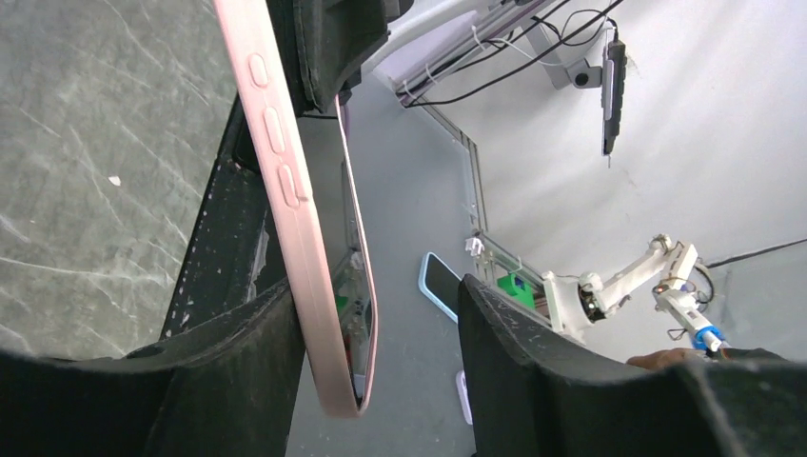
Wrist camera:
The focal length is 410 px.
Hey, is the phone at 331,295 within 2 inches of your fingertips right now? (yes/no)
Yes.
